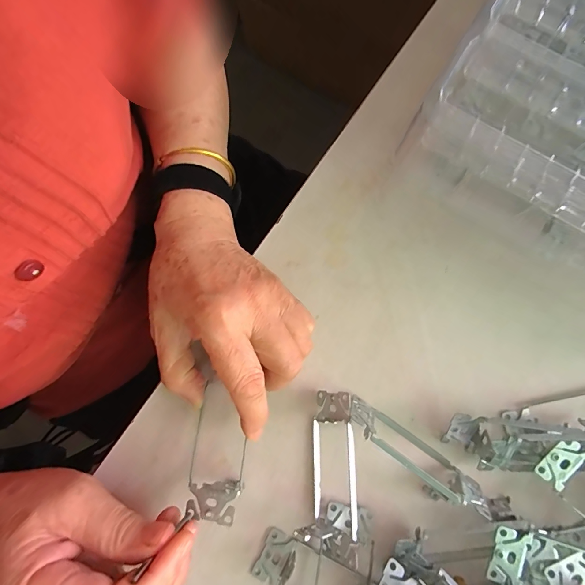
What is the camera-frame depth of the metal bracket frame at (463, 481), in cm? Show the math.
Opposite edges: (350, 405), (485, 509)
Real size across the line of sight ≈ 11.5 cm
Size in pixels = √((485 − 350)² + (509 − 405)²) = 170 px
Focal length ≈ 350 px
Depth = focal length × real size ÷ size in pixels = 350 × 11.5 ÷ 170 = 23.7 cm
